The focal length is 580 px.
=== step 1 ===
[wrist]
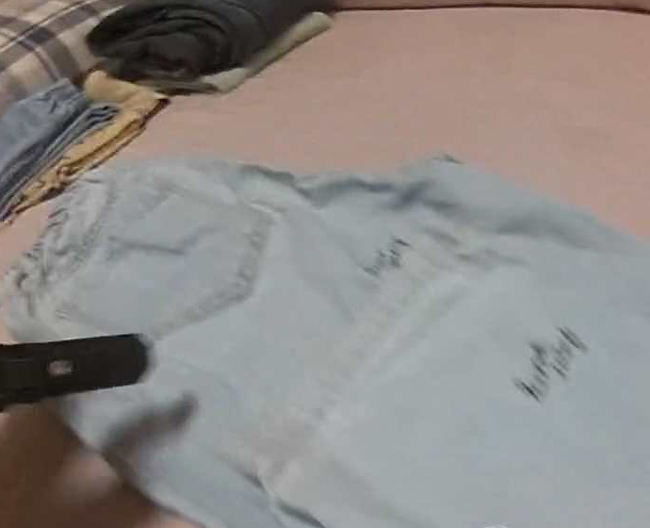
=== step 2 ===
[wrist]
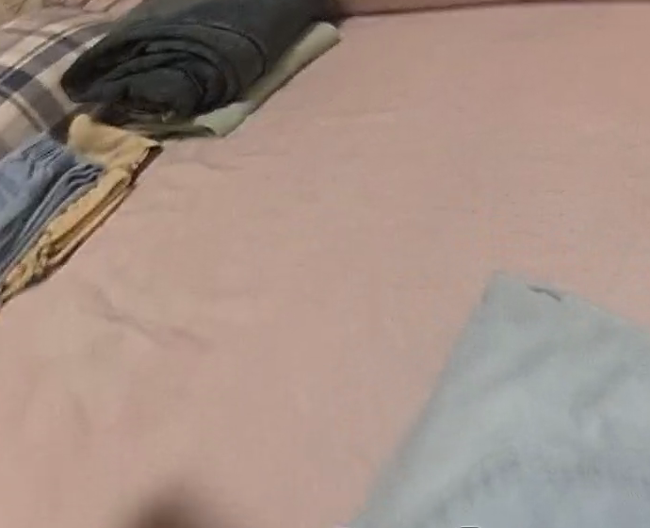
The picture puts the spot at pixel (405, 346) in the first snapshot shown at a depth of 19.6 cm.
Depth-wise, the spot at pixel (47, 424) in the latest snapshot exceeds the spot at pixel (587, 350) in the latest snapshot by 11.5 cm.
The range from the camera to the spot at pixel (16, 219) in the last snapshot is 41.4 cm.
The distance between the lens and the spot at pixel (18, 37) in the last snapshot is 61.1 cm.
